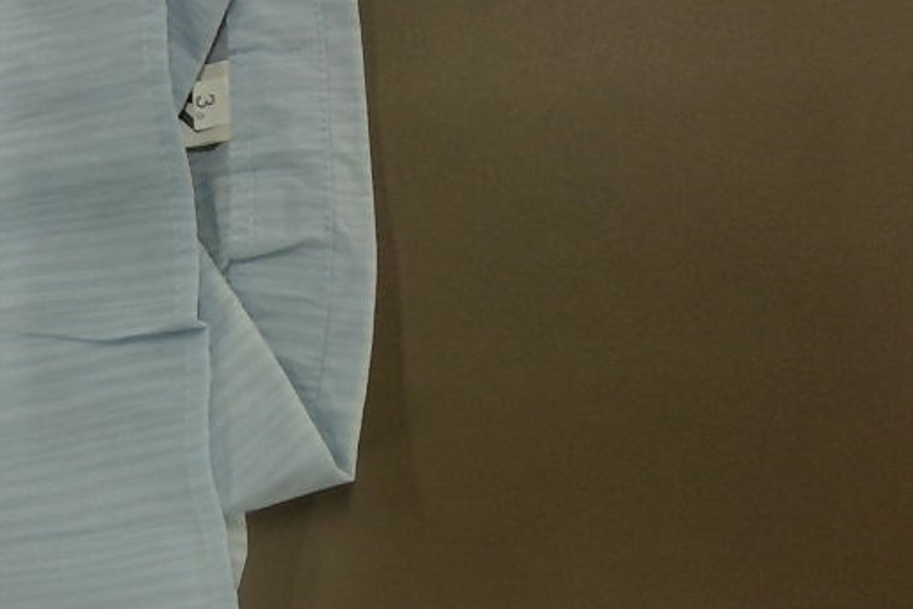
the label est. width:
14 mm
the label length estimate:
23 mm
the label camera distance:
248 mm
